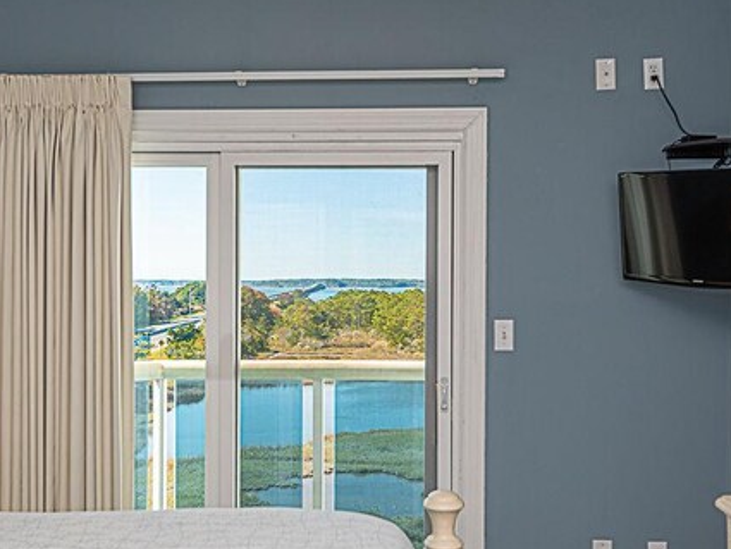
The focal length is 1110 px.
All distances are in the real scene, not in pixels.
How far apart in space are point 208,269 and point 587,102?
5.01 feet

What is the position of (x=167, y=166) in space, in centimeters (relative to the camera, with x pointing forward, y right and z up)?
(417, -74, 41)

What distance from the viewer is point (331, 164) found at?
415cm

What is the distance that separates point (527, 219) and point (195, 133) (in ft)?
4.14

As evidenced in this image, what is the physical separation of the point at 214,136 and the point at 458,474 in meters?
1.54

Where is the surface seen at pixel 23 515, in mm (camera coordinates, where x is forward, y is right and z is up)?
(2806, -872, -613)

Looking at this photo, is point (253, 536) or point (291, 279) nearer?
point (253, 536)

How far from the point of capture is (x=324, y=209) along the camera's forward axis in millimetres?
4209

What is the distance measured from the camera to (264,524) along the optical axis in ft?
8.76

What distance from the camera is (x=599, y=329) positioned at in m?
4.09

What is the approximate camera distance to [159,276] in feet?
13.7

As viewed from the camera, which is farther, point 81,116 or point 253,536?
point 81,116

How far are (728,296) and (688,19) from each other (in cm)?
101

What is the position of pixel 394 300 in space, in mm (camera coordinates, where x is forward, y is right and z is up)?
(4229, 111, -98)

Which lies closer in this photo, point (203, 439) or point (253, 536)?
point (253, 536)

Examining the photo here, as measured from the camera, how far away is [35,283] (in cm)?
402

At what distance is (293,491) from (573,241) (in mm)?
1409

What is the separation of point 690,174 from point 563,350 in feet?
2.79

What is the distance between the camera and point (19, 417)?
4.03m

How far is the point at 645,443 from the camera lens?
408 centimetres

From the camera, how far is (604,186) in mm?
4073
